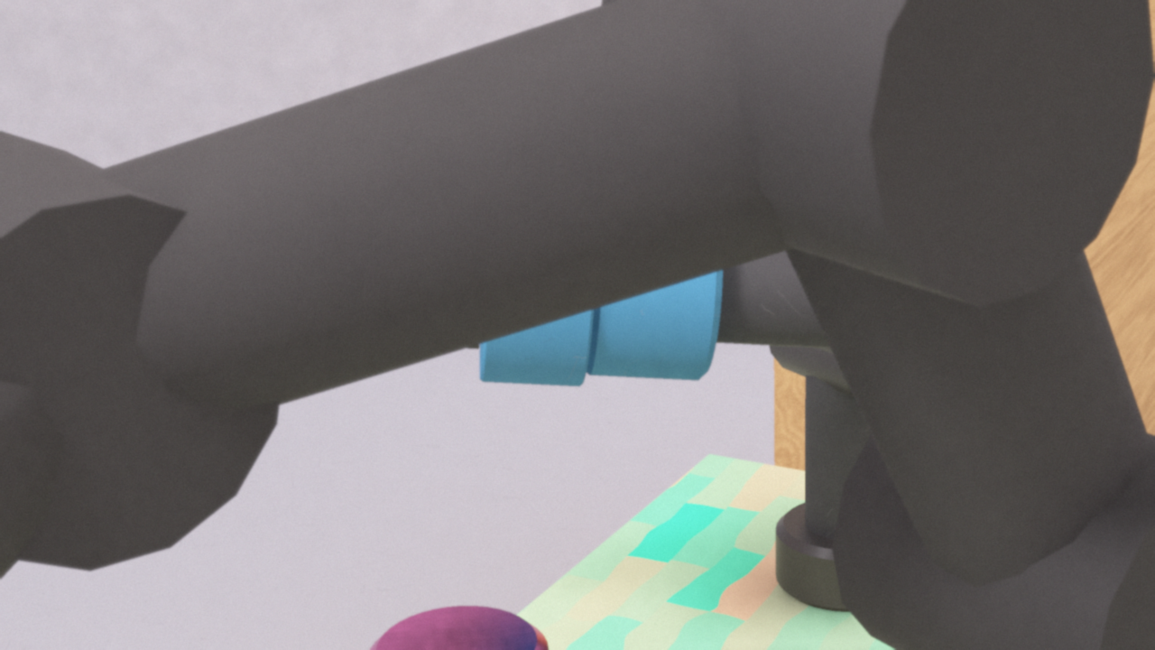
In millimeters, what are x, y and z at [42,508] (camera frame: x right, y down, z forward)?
(-122, 42, 395)

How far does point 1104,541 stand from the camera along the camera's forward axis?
44.7 cm

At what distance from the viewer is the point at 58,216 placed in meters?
0.38

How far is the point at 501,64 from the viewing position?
399 mm

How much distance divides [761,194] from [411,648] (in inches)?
11.50

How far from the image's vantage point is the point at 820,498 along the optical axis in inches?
34.83

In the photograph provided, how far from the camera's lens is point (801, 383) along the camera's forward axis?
164.3 centimetres

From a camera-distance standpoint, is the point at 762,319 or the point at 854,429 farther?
the point at 854,429

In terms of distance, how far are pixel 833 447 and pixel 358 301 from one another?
1.674 feet

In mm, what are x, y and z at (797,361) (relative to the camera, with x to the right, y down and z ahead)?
(110, 18, 869)

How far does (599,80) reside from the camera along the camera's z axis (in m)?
0.39

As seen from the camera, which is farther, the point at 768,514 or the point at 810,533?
the point at 768,514

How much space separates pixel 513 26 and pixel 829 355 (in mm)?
2602

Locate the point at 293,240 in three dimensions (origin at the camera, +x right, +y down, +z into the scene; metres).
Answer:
(-0.065, -0.019, 0.394)

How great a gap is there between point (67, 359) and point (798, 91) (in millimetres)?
174

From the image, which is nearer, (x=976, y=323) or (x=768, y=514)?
(x=976, y=323)

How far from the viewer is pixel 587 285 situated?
403mm

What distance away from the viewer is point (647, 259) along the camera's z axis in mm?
399

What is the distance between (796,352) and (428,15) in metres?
2.61

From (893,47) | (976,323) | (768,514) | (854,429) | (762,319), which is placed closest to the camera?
(893,47)

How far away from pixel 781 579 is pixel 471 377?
2.35 m

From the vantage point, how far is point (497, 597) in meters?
2.40

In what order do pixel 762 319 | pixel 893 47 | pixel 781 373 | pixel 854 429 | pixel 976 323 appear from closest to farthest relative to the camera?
pixel 893 47 < pixel 976 323 < pixel 762 319 < pixel 854 429 < pixel 781 373
